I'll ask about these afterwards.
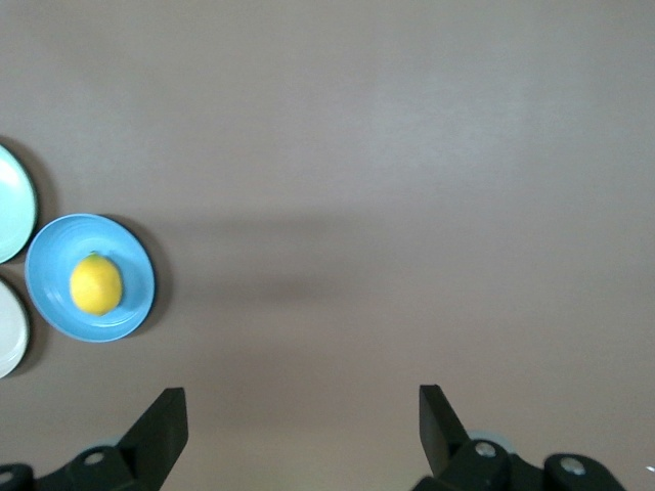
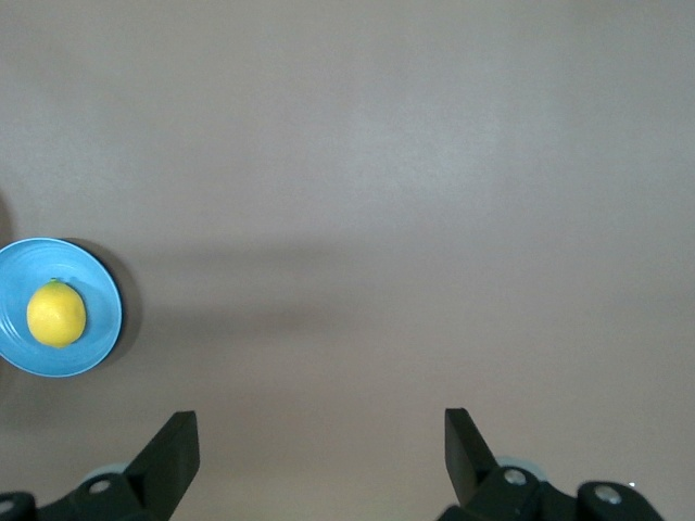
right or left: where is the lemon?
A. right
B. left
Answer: B
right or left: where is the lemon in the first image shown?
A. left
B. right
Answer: A
